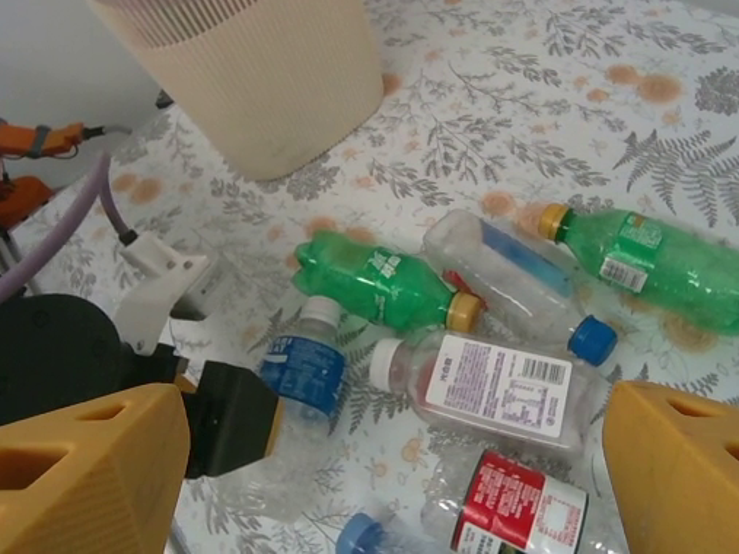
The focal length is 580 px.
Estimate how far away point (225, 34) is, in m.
0.467
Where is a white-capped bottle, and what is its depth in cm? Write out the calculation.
Pixel: (305, 363)
Opposite edges: (256, 514), (334, 302)
Span in pixels = √((334 - 256)² + (514 - 302)²) = 226 px
True span ≈ 16.6 cm
Depth = focal length · true span / span in pixels = 580 · 16.6 / 226 = 42.6 cm
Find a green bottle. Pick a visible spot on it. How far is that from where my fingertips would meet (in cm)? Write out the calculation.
Where the fingertips would meet: pixel (395, 412), depth ≈ 9.4 cm
Green bottle: pixel (709, 283), depth ≈ 38.7 cm
Forward = object depth - fingertip depth = 38.7 - 9.4 = 29.3 cm
Right of the fingertips ≈ 21.5 cm
Down from the fingertips ≈ 2.1 cm
Total distance = √(forward² + right² + down²) = √(29.3² + 21.5² + 2.1²) = 36.4 cm
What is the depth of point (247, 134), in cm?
55.4
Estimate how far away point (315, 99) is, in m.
0.568
